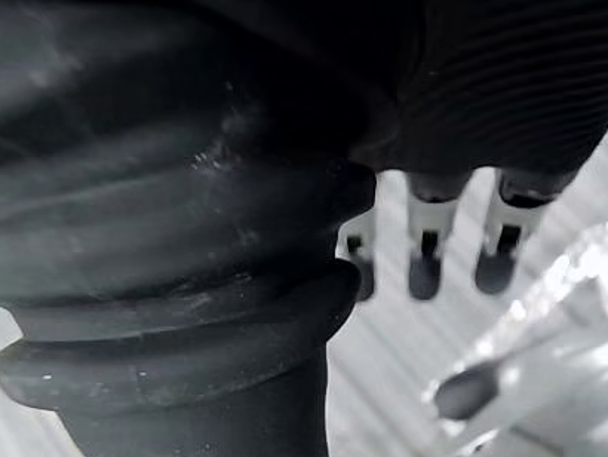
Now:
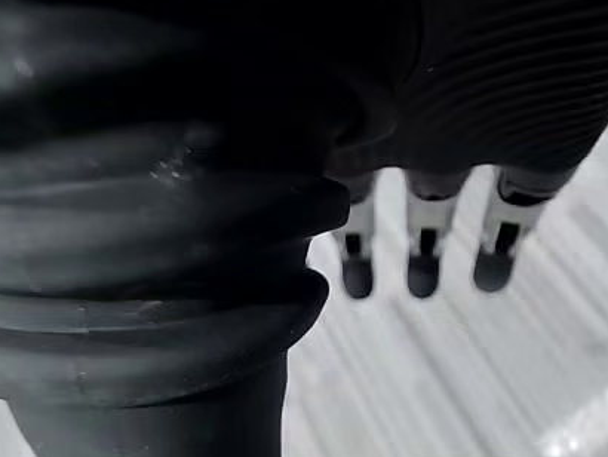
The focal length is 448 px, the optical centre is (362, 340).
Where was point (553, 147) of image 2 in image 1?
on the gripper
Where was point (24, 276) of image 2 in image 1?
on the gripper
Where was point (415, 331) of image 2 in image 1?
hidden
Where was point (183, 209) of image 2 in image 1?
on the gripper
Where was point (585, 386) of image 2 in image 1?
[456, 340]
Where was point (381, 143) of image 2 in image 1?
on the gripper
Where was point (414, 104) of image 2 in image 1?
on the gripper
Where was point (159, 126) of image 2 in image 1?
on the gripper
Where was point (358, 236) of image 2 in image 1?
on the gripper
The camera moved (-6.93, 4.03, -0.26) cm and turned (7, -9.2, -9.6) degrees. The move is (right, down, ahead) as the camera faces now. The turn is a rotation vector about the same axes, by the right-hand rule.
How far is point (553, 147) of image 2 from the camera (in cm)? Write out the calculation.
Same point in image 1: it moves with the camera, so can't triangulate
Estimated depth: about 8.2 cm
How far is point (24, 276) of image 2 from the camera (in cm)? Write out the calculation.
Same point in image 1: it moves with the camera, so can't triangulate
Estimated depth: about 4.9 cm
